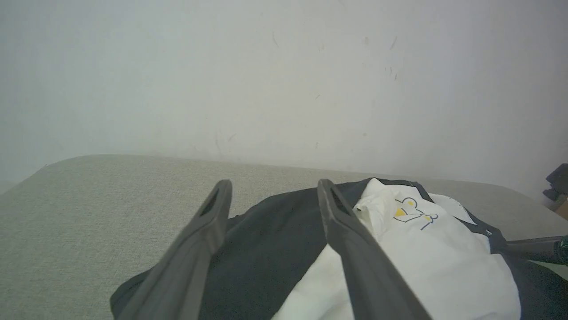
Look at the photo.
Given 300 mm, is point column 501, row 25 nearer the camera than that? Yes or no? no
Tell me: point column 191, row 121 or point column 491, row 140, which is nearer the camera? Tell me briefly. Point column 191, row 121 is closer to the camera.
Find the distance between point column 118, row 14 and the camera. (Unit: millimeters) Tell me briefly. Approximately 415 mm.
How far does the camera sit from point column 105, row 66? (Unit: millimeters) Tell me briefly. Approximately 461 mm.
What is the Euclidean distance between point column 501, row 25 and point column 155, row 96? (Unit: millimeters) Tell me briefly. Best guess: 824 mm.
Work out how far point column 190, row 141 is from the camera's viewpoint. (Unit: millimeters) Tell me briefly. Roughly 566 mm from the viewpoint.
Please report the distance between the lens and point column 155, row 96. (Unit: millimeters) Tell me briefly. I'd say 502 mm.
